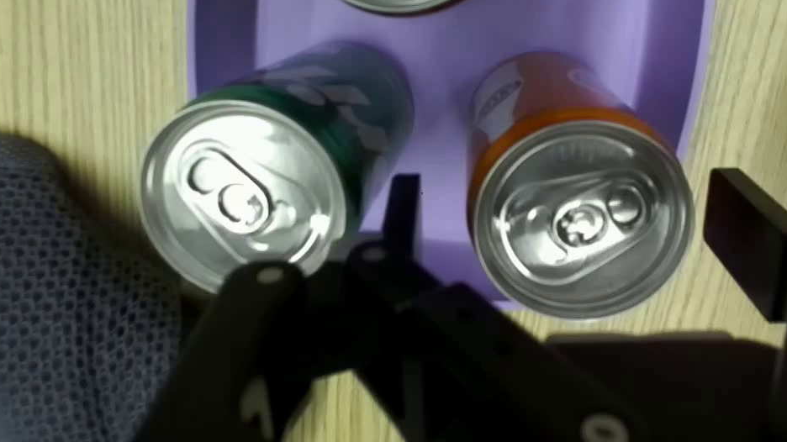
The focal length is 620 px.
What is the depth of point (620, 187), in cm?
14.5
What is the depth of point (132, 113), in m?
0.257
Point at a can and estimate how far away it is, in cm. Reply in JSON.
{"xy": [578, 188], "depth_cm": 14.5}
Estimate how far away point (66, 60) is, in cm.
25.4
